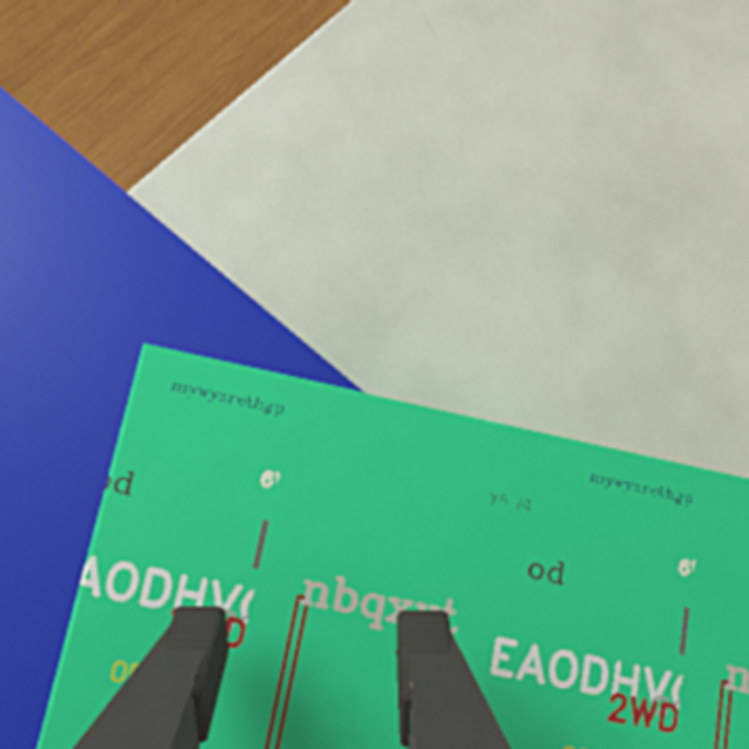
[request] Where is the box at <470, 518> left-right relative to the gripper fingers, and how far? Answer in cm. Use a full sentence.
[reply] The left/right gap between the gripper fingers and the box measures 3 cm to the right.
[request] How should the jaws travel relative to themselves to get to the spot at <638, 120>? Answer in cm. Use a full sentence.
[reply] The move that takes the tool tip to the spot at <638, 120>, in its own frame, is 11 cm to the right, 7 cm up and 20 cm forward.
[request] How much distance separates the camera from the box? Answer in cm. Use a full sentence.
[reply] The depth of the box is 15 cm.
